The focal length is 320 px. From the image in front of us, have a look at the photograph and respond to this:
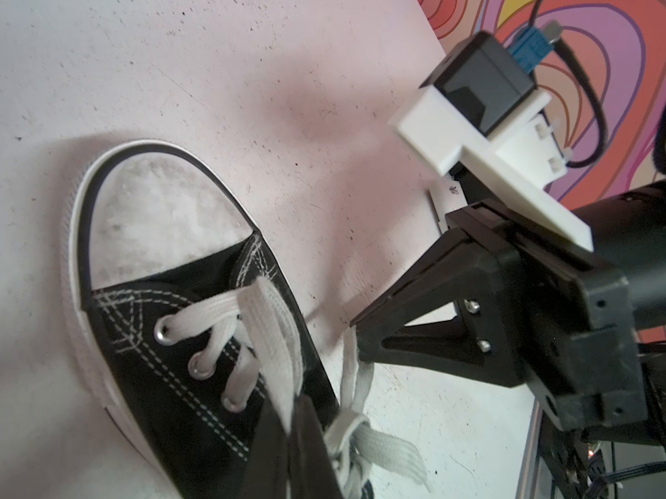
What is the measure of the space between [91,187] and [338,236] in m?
0.155

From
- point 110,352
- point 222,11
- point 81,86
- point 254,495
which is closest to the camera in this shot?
point 254,495

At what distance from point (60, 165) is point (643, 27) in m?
0.709

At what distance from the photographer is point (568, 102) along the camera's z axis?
0.570 meters

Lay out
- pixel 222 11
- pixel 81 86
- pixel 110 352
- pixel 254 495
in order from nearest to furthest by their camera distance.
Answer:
pixel 254 495 → pixel 110 352 → pixel 81 86 → pixel 222 11

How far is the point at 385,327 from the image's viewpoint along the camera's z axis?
0.573ft

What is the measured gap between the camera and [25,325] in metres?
0.098

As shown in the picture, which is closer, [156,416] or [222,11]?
[156,416]

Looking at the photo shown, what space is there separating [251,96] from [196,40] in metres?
0.045

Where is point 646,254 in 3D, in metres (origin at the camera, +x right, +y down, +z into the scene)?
(0.133, 0.002, 0.160)

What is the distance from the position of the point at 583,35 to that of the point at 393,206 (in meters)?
0.483

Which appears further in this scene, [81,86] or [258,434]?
[81,86]

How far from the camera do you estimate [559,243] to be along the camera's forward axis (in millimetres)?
153

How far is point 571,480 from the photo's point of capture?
0.344m

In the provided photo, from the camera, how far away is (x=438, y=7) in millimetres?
608

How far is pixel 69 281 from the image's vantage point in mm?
91

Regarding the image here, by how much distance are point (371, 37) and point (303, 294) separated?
32.1 cm

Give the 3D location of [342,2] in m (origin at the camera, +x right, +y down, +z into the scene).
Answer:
(0.009, -0.259, 0.350)

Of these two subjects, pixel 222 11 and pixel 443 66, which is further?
pixel 222 11

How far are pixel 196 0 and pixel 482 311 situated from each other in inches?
9.67

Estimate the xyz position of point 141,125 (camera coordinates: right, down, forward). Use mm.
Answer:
(-96, -58, 145)

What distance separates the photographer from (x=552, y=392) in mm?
157

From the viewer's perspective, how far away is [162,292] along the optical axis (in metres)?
0.099
